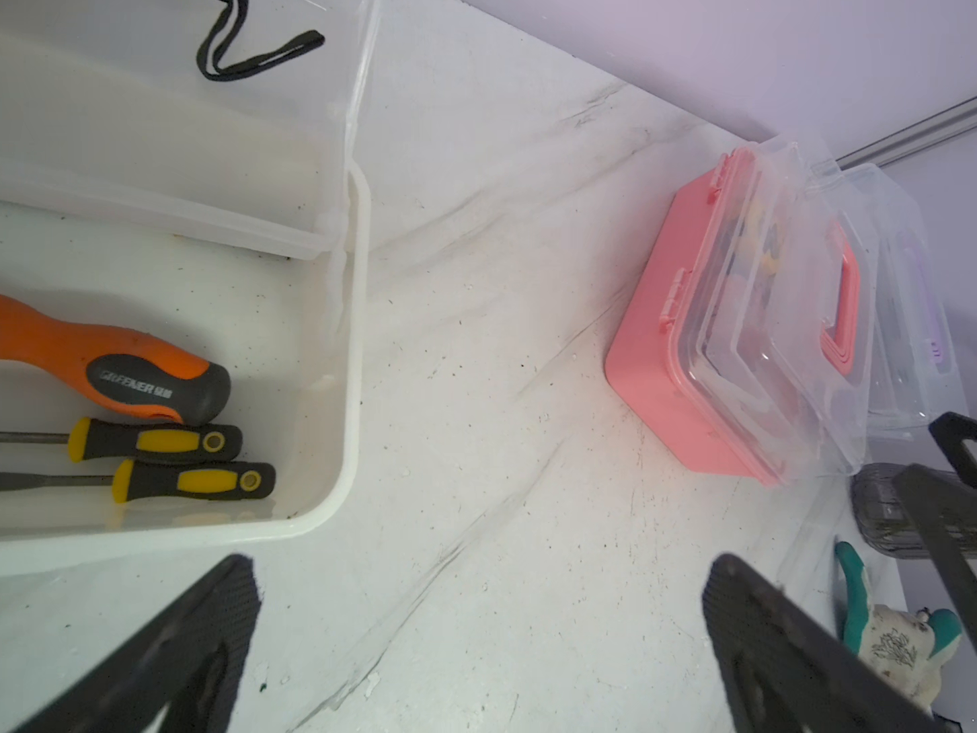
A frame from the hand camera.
| the pink toolbox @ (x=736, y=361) L/R of the fingertips | right |
| end effector tip to the screwdriver @ (x=122, y=367) distance | 171 mm |
